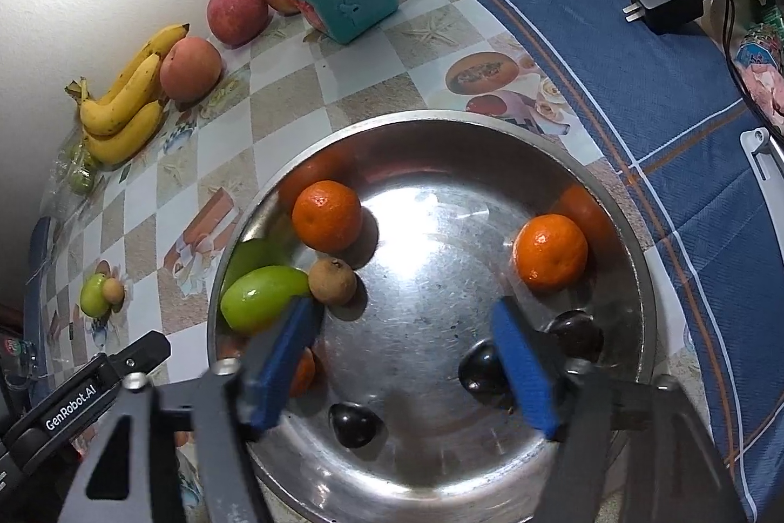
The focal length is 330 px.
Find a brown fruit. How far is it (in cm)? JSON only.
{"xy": [330, 277], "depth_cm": 17.1}
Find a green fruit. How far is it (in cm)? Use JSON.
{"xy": [252, 303], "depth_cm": 16.2}
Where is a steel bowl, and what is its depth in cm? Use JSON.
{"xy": [447, 187], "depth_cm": 19.2}
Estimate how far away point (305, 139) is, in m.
0.23
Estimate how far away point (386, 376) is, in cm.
16.8
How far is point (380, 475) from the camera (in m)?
0.15
